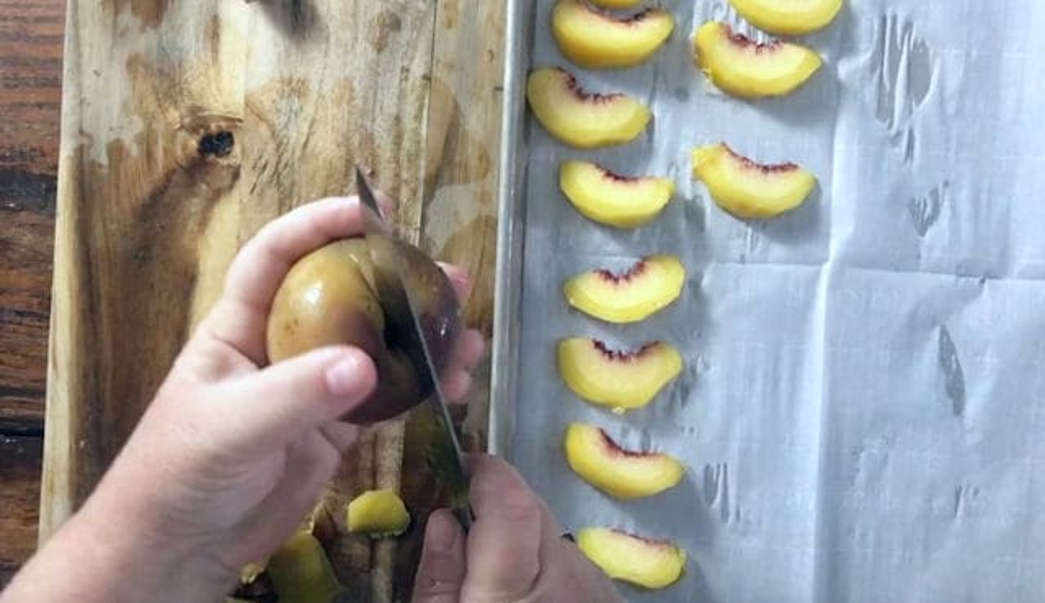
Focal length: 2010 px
### The peach slice at <751, 62>: how wide? Measure in metres. Round it.
roughly 0.03 metres

### What is the distance between the camera and the peach slice at <751, 62>? Measure in metres. Round it.
roughly 1.02 metres

### How long would the peach slice at <751, 62> be if I held it up to a ruler? Measure in metres. Round it.
roughly 0.06 metres

